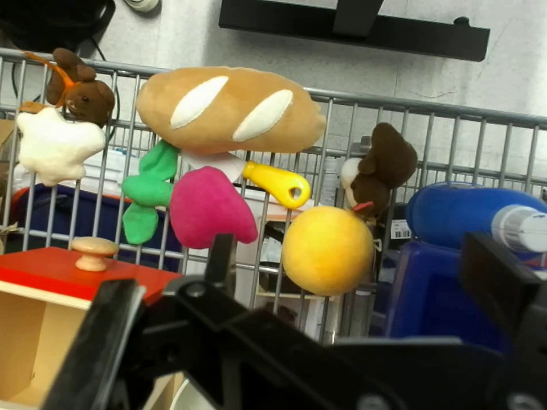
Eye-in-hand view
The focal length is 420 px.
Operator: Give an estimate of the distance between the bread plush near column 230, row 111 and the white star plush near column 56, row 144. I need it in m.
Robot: 0.144
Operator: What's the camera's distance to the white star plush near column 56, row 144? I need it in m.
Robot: 0.324
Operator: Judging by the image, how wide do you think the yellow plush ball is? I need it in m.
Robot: 0.066
